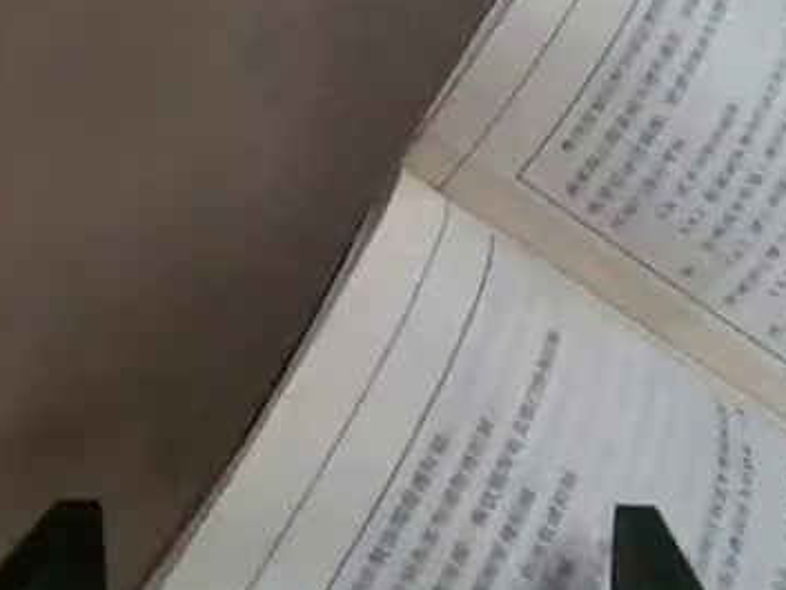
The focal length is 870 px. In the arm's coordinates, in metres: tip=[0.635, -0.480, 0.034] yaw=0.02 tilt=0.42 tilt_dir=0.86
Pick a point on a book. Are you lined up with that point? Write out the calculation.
Book: pixel (740, 248)
Spot straight below the gripper: (363, 516)
Error right in the picture: about 0.090 m
Error up in the picture: about 0.055 m
Picture right, in the arm's axes = (cos(yaw), sin(yaw)) = (cos(0.02), sin(0.02)) = (1.000, 0.020)
Picture up, in the arm's axes = (-sin(yaw), cos(yaw)) = (-0.020, 1.000)
Move = error right * picture right + error up * picture up = 0.090 * (1.000, 0.020) + 0.055 * (-0.020, 1.000) = (0.089, 0.057) m
New position = tip + move = (0.635, -0.480) + (0.089, 0.057) = (0.724, -0.423) m
Length of the move = sqrt(0.089^2 + 0.057^2) = 0.106 m
Lined up (within 0.02 m)? 0.106 >= 0.02, so no
